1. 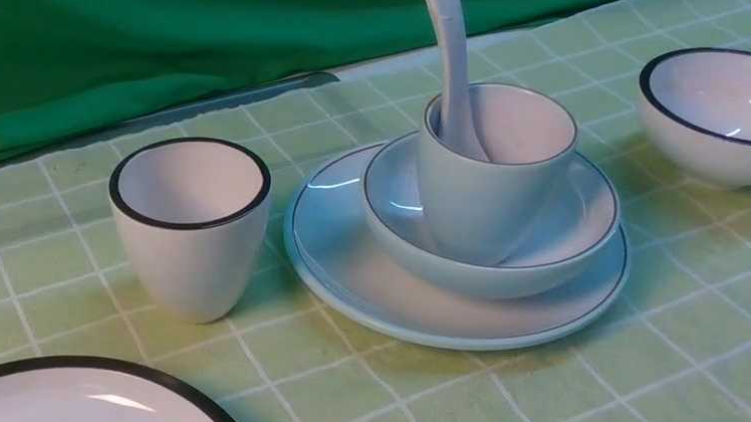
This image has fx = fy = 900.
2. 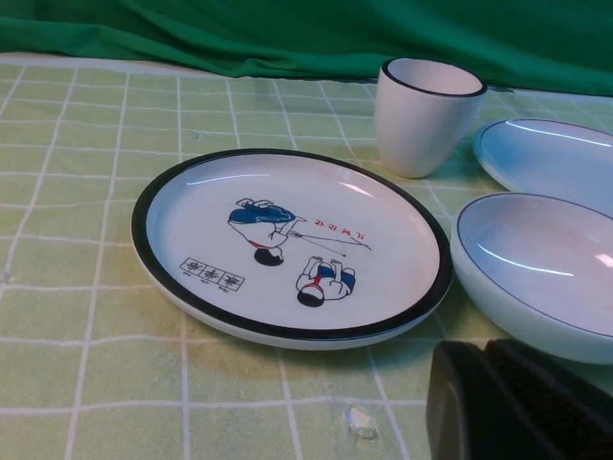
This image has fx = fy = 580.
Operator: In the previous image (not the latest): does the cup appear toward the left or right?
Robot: Left.
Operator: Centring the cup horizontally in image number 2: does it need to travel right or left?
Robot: Left.
